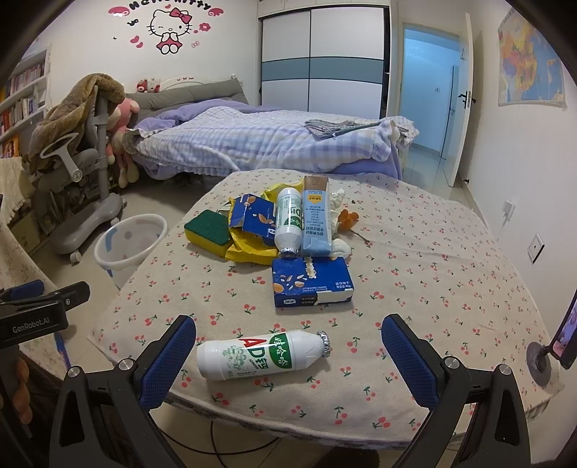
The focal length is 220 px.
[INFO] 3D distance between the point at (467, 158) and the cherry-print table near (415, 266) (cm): 235
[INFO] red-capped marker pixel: no red-capped marker in this image
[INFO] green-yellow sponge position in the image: (209, 232)
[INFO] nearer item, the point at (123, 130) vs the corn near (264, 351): not in this picture
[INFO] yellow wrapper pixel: (249, 248)
